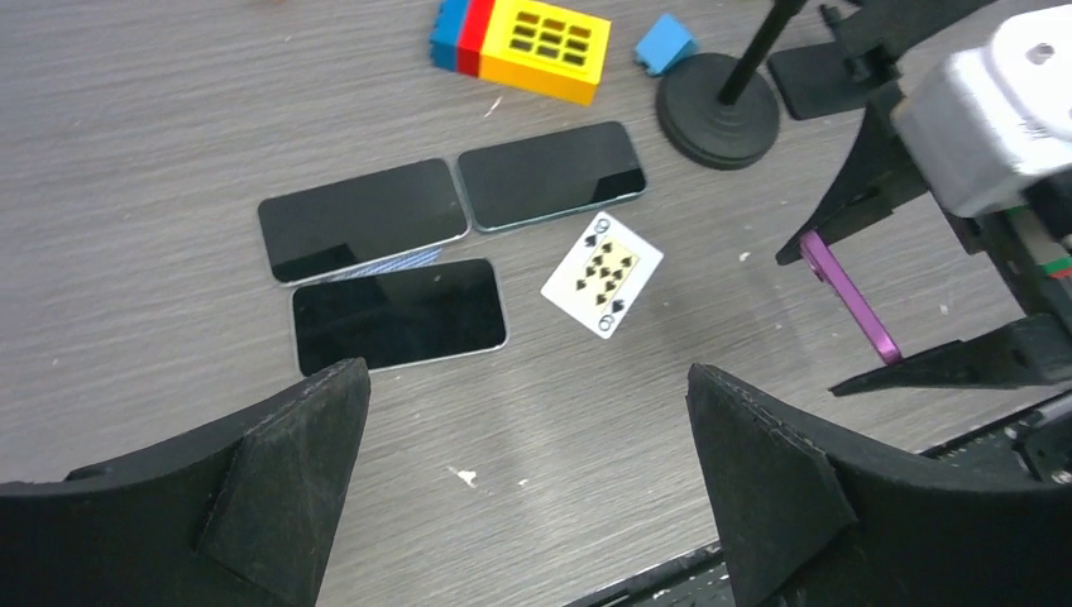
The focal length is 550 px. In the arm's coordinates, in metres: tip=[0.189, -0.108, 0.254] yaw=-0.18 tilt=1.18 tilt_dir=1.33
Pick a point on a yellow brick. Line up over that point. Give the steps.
Yellow brick: at (546, 48)
Going straight down, the gripper lands at: (477, 437)
Gap right in the image ≈ 0.044 m
Gap up in the image ≈ 0.302 m
Image right, in the arm's axes = (cos(yaw), sin(yaw)) = (cos(-0.18), sin(-0.18)) = (0.984, -0.179)
Image up, in the arm's axes = (-sin(yaw), cos(yaw)) = (0.179, 0.984)
Move = gap right × image right + gap up × image up = 0.044 × (0.984, -0.179) + 0.302 × (0.179, 0.984) = (0.097, 0.289) m
New position = tip + move = (0.189, -0.108) + (0.097, 0.289) = (0.286, 0.181) m
Length of the move = √(0.097² + 0.289²) = 0.305 m
Lined up before moving (within 0.02 m)? 0.305 ≥ 0.02, so no
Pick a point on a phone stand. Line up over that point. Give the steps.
Phone stand: at (717, 114)
Going straight down, the gripper lands at: (477, 437)
Gap right in the image ≈ 0.193 m
Gap up in the image ≈ 0.266 m
Image right, in the arm's axes = (cos(yaw), sin(yaw)) = (cos(-0.18), sin(-0.18)) = (0.984, -0.179)
Image up, in the arm's axes = (-sin(yaw), cos(yaw)) = (0.179, 0.984)
Move = gap right × image right + gap up × image up = 0.193 × (0.984, -0.179) + 0.266 × (0.179, 0.984) = (0.238, 0.227) m
New position = tip + move = (0.189, -0.108) + (0.238, 0.227) = (0.427, 0.119) m
Length of the move = √(0.238² + 0.227²) = 0.329 m
Lined up before moving (within 0.02 m)? 0.329 ≥ 0.02, so no
